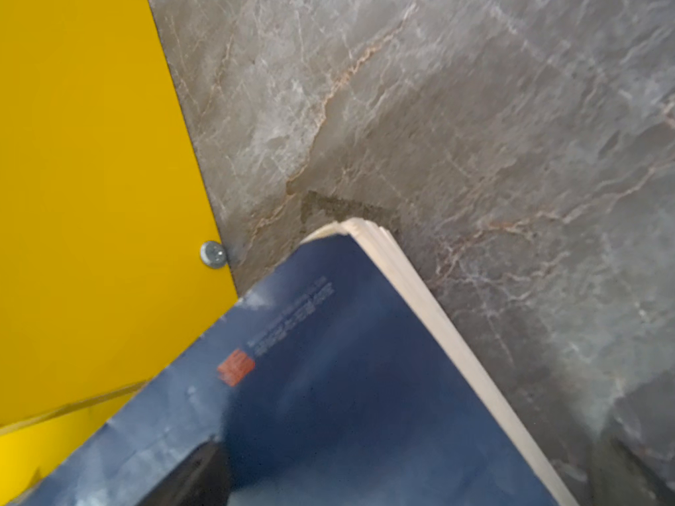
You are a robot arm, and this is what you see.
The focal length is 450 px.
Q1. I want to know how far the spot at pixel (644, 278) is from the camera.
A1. About 8.3 cm.

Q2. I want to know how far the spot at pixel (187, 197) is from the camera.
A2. About 18.6 cm.

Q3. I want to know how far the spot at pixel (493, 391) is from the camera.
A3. About 10.4 cm.

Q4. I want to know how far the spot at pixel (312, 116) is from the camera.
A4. About 14.6 cm.

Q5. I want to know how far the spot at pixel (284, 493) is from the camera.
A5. About 10.8 cm.

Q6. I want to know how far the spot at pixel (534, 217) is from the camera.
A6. About 9.7 cm.

